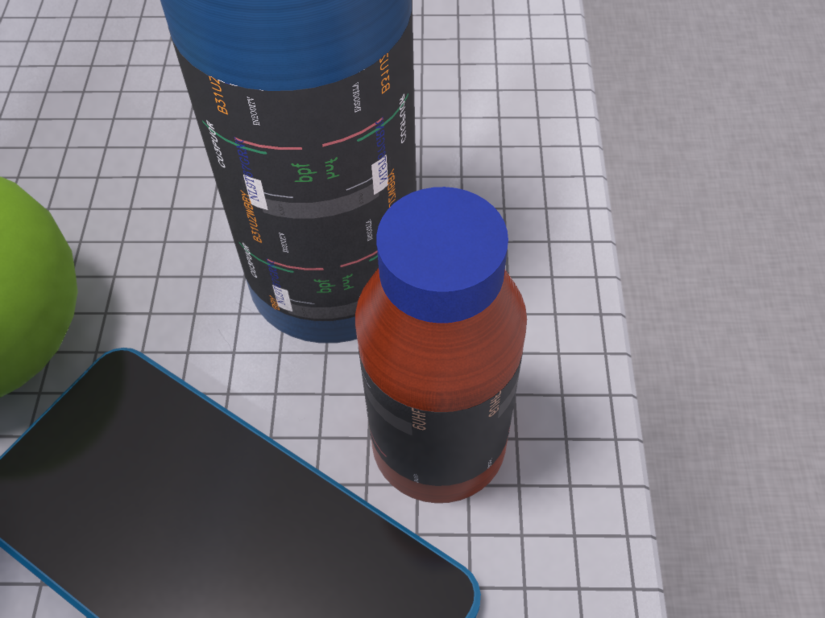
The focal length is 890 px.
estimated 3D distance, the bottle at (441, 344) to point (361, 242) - 7 centimeters
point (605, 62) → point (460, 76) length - 144 centimeters
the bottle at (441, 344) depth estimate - 21 centimeters
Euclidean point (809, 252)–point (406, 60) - 141 centimeters
